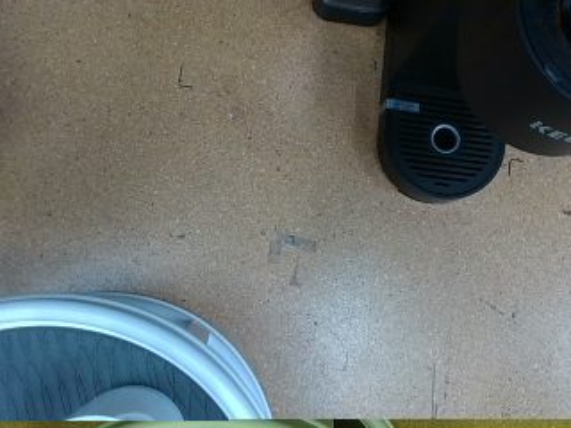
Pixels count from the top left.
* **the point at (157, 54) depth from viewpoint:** 0.530 meters
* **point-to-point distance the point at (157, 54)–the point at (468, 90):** 0.317 meters
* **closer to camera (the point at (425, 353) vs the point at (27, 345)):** the point at (27, 345)
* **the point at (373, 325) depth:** 0.520 meters
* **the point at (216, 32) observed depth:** 0.540 meters
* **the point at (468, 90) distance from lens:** 0.337 meters
